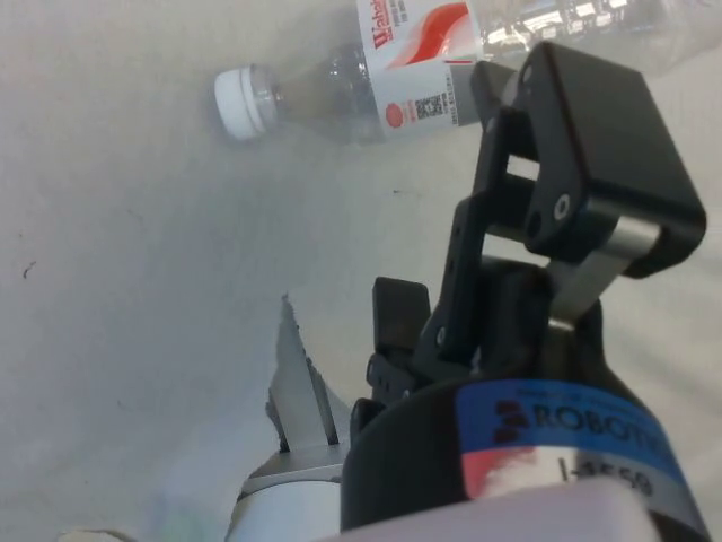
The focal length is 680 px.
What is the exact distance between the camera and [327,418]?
0.54m

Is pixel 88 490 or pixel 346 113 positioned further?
pixel 88 490

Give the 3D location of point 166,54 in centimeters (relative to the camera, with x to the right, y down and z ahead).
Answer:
(-9.8, -11.4, 34.5)

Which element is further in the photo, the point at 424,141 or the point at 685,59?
the point at 424,141

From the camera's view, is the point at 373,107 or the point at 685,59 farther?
the point at 373,107

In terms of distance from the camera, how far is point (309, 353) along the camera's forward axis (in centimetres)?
47.0

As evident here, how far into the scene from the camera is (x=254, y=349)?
0.48 metres

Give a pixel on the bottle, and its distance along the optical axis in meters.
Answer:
[406,79], 0.293 meters

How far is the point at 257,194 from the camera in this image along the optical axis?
39.9 centimetres

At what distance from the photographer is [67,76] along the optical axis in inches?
13.67

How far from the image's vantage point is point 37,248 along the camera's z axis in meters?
0.41

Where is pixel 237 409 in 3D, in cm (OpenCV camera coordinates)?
(-9.4, 9.3, 51.1)

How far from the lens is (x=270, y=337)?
0.47 meters

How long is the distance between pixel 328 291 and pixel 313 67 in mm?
151

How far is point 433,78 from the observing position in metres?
0.29

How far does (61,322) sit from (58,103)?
154 millimetres

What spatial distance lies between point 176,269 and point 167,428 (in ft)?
0.50

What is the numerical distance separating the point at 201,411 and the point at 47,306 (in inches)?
5.31
